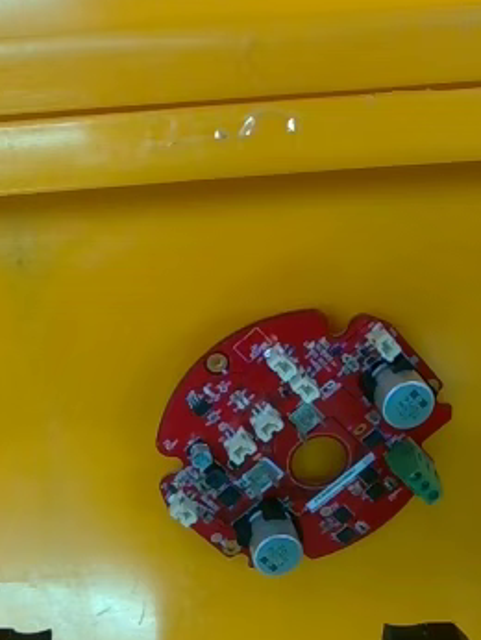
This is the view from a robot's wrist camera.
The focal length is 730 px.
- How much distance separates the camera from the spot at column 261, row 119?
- Approximately 150 mm.
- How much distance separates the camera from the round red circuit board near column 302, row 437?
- Approximately 230 mm.
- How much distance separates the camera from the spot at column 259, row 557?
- Approximately 226 mm.
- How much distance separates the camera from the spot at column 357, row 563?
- Approximately 256 mm.
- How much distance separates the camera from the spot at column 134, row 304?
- Approximately 224 mm.
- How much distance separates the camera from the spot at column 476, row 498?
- Approximately 252 mm.
